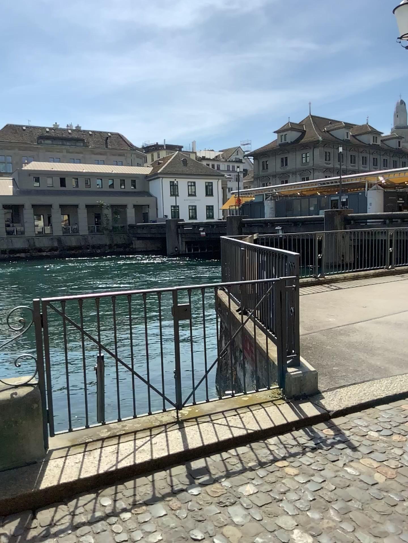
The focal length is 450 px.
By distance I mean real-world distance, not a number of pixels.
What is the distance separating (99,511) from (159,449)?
2.21 ft

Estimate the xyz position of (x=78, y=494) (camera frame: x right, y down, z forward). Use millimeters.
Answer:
(-746, 1328, 2674)

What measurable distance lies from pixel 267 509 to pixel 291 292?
2.00 m

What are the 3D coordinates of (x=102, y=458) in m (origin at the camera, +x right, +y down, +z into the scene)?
(-0.69, 1.26, 3.01)

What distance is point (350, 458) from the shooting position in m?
2.83

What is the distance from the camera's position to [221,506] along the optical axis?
2.44m

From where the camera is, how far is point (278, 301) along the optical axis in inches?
157

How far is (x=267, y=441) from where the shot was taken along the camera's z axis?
3148mm

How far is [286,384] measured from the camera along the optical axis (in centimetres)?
389

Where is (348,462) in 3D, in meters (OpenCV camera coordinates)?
(0.88, 1.19, 2.78)

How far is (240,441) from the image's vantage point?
125 inches

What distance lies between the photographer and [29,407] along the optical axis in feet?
9.66

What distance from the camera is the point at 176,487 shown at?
2.65 meters

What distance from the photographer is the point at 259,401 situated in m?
3.77
